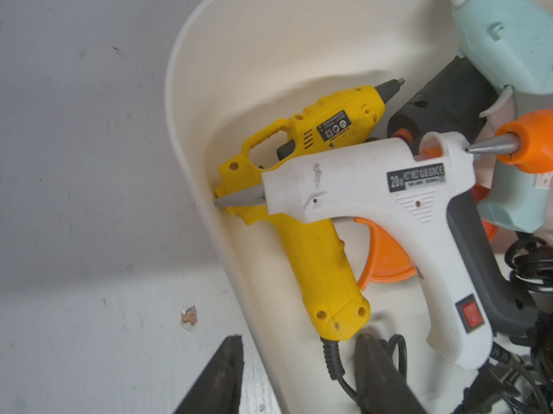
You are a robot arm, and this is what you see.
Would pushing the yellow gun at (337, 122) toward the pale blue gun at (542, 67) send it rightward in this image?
yes
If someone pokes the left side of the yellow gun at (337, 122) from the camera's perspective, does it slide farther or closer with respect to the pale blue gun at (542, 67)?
closer
